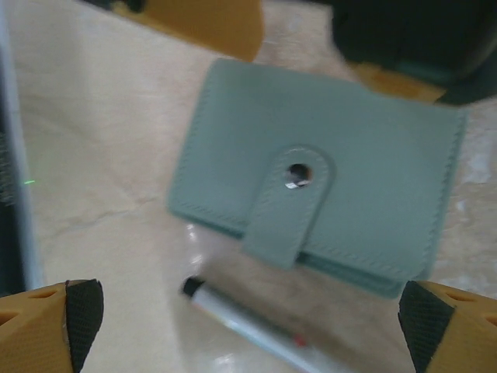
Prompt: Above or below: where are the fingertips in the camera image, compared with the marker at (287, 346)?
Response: In the camera image, the fingertips are above the marker at (287, 346).

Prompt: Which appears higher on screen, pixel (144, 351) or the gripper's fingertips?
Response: The gripper's fingertips are higher in the shot.

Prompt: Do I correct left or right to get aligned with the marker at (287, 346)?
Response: Right, no doubt.

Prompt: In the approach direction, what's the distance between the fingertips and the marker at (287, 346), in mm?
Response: Around 14 mm forward.

